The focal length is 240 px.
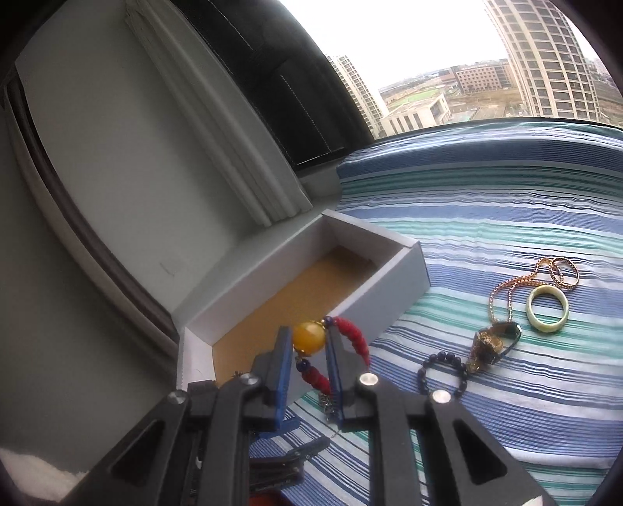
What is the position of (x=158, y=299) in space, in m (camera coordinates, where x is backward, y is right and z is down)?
(-0.979, -0.737, 0.168)

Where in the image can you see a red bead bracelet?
[352, 338]

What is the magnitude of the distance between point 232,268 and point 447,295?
81.0cm

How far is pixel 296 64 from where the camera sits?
68.9 centimetres

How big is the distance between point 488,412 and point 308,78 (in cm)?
106.6

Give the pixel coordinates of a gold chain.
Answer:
[511,301]

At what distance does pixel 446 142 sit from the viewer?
0.539 m

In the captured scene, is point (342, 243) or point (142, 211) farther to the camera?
point (142, 211)

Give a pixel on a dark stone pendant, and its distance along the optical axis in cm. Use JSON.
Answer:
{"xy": [495, 343], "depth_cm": 22.3}

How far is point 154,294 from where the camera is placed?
3.158ft

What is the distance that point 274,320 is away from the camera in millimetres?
525

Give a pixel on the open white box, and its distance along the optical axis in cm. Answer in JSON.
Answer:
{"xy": [389, 241], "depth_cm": 38.7}

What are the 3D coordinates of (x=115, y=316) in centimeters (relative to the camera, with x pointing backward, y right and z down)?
(-72.9, -81.1, 21.5)

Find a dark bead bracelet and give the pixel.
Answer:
(442,369)

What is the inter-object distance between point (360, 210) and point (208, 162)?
0.776 meters

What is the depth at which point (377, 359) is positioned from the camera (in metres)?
0.332

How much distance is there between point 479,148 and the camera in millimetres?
470

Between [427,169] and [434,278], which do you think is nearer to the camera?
[434,278]

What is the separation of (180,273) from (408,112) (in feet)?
3.916

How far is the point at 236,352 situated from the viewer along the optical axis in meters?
0.503

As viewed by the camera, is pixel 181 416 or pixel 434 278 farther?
pixel 434 278

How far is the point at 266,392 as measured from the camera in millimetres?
72

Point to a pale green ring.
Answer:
[547,309]
